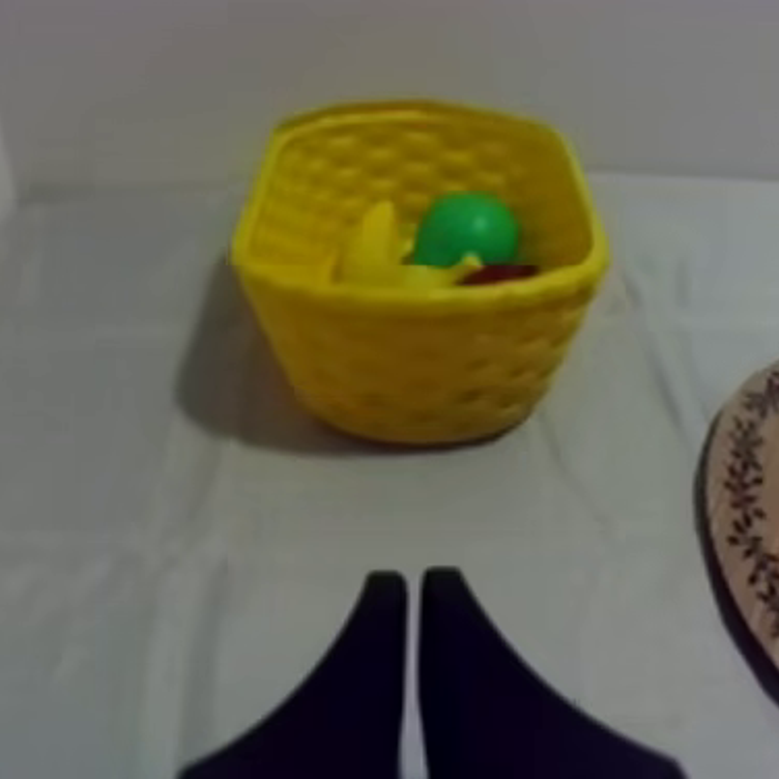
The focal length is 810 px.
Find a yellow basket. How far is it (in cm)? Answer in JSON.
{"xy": [419, 365], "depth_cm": 37.0}
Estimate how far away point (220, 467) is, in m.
0.420
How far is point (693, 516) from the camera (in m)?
0.375
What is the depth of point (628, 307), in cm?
51.3
